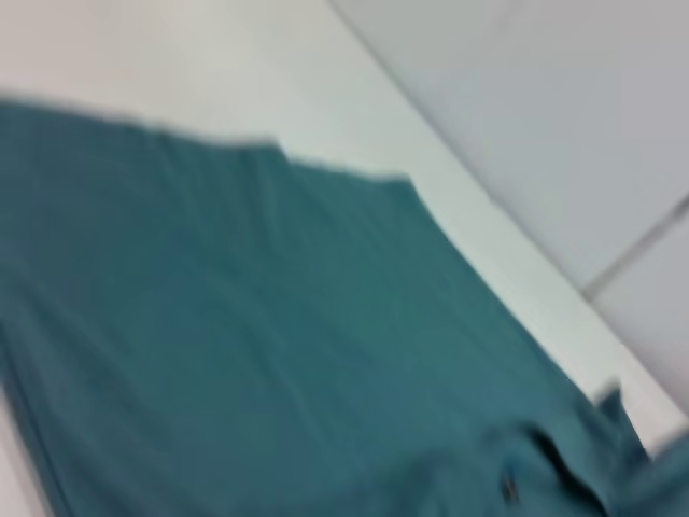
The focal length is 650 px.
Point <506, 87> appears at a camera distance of 102.4 centimeters.
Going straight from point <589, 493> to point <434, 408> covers 15.0 centimeters.
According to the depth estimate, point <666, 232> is 88.1 centimeters from the camera.
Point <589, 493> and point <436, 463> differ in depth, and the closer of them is point <436, 463>.
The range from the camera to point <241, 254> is 42.1 centimeters.
